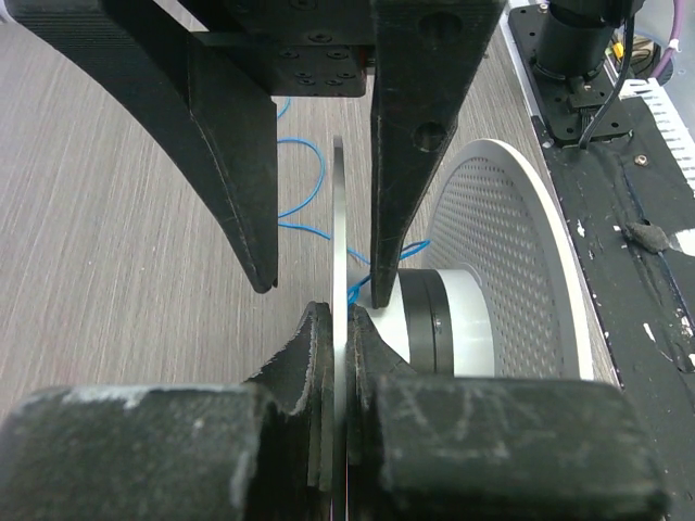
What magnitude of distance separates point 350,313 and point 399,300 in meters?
0.045

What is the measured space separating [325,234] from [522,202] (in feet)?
0.837

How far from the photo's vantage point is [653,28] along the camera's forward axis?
0.445m

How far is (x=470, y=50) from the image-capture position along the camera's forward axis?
3.16 inches

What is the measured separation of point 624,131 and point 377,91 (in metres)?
0.388

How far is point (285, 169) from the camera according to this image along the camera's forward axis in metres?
0.424

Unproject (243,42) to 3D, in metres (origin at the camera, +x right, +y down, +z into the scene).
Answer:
(-0.030, -0.062, 0.120)

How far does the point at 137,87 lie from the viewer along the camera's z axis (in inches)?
3.98

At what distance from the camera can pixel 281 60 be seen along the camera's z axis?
0.129 metres

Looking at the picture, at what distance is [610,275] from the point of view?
0.334 m

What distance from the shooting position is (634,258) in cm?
33.7

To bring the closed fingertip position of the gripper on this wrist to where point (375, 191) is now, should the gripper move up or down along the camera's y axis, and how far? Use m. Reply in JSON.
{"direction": "up", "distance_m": 0.039}

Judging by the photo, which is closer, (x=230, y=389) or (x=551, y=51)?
(x=230, y=389)

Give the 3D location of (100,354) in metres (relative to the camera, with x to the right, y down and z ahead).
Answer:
(-0.210, 0.078, 0.358)

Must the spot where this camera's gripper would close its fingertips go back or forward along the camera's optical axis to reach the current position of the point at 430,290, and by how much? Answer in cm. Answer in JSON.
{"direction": "forward", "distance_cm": 2.8}

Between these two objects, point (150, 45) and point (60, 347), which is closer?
point (150, 45)

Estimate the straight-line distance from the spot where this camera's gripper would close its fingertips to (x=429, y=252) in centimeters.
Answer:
11.6

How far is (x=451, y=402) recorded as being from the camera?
3.4 cm

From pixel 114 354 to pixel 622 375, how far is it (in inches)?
15.58

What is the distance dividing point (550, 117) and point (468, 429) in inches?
17.28

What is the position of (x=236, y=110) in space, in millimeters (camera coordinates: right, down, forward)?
(-35, -48, 133)

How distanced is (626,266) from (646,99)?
0.617ft

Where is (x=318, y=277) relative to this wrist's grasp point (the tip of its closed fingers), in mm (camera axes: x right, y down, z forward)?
(-22, -6, 216)

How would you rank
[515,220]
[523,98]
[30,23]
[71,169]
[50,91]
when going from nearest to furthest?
[30,23]
[515,220]
[523,98]
[71,169]
[50,91]

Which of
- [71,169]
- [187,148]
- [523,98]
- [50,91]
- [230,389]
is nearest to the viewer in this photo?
[230,389]

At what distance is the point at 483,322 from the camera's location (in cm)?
16.9

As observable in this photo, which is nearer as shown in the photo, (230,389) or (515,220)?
(230,389)
